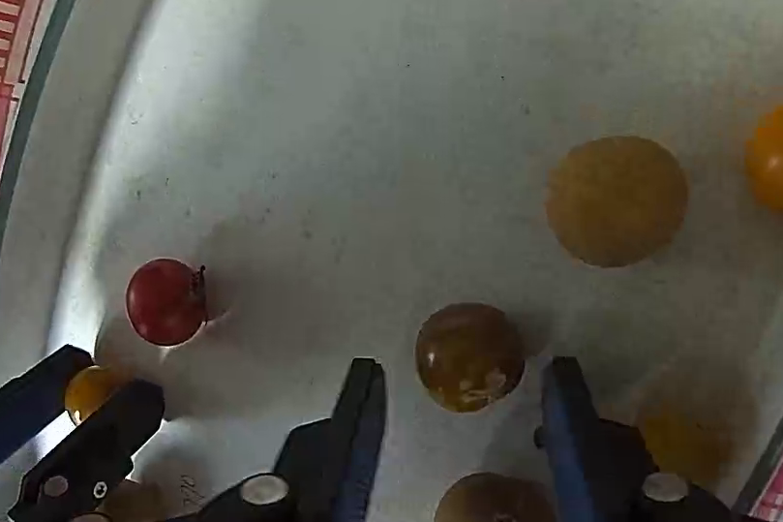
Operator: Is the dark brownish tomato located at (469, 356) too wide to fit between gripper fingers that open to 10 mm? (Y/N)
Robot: Y
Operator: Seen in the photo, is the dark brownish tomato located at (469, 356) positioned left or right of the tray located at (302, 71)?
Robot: right
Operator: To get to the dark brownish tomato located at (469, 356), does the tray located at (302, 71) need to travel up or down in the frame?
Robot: down
